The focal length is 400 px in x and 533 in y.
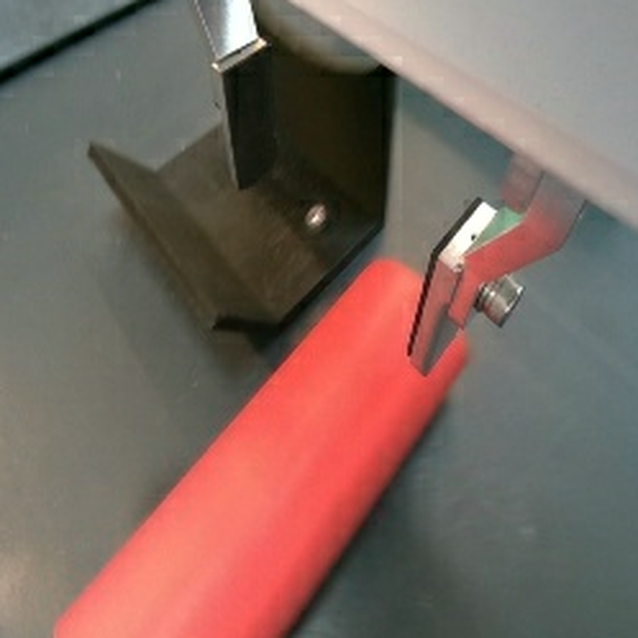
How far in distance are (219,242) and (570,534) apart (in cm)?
18.4

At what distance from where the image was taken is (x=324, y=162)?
0.741 ft

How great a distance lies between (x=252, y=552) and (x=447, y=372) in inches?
3.34

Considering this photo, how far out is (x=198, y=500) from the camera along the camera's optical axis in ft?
0.404

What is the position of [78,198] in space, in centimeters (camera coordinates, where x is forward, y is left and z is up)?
(24.5, 15.0, 5.6)

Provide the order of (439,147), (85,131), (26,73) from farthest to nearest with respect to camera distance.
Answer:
(26,73) > (85,131) > (439,147)

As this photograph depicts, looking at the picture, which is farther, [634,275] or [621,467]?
[634,275]

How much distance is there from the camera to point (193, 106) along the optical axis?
0.280 metres

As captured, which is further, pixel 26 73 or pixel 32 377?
pixel 26 73

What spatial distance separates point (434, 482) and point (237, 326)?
93 mm

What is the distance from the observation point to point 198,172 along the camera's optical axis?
0.238 m

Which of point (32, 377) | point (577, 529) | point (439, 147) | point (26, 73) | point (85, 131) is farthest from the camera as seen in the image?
point (26, 73)

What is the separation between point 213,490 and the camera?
0.406 ft

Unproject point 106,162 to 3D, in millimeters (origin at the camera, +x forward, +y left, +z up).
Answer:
(199, 108, 59)

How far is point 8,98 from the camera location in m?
0.297

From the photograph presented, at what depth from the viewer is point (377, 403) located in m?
0.139

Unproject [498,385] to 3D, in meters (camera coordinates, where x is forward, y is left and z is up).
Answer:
(0.176, -0.079, -0.022)

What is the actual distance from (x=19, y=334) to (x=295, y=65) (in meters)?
0.177

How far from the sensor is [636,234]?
8.20 inches

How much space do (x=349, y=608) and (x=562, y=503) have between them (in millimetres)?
87

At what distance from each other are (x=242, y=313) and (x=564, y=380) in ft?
0.465

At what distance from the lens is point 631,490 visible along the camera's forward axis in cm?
15.4

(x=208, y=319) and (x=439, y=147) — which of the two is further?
(x=439, y=147)
